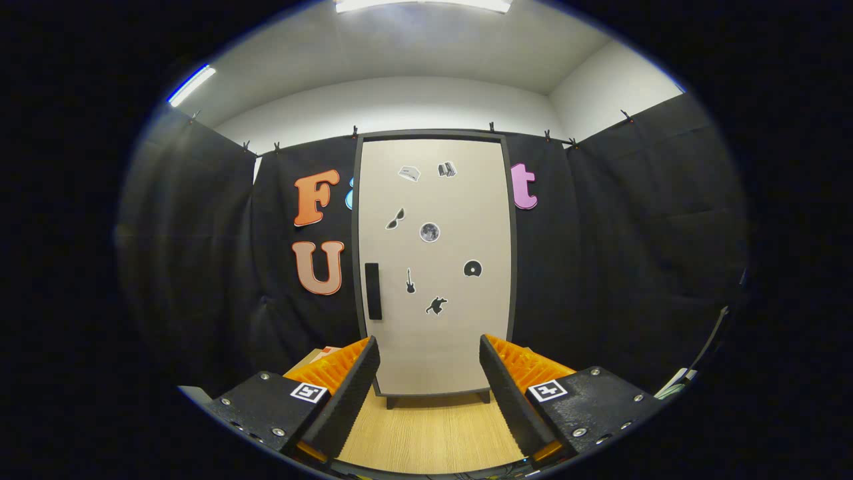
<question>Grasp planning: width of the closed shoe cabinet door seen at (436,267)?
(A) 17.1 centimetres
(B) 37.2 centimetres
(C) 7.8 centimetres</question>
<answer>B</answer>
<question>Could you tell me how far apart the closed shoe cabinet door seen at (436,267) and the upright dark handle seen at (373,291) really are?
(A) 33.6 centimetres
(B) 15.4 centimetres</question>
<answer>B</answer>
